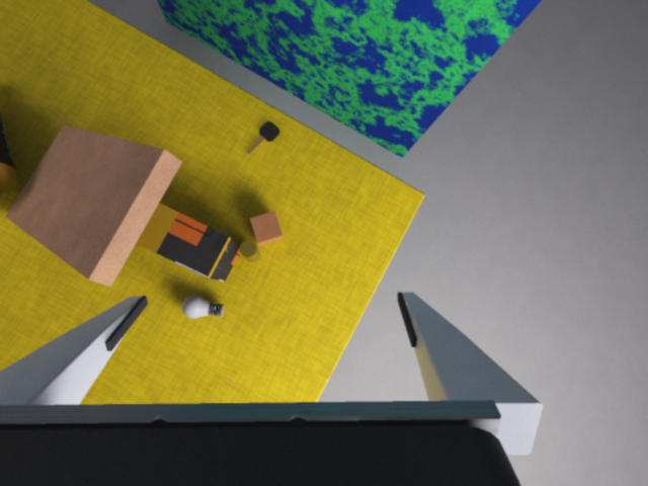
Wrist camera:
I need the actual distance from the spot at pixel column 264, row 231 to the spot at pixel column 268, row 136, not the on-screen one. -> 13.7cm.
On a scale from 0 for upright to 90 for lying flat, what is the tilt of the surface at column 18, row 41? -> 90 degrees.
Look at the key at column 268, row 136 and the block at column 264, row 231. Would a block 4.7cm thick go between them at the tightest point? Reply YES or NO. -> YES.
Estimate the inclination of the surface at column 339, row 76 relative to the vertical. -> 0 degrees.
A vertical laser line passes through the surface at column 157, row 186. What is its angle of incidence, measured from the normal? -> 52 degrees.
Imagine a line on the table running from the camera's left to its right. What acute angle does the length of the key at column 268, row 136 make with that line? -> 48 degrees.
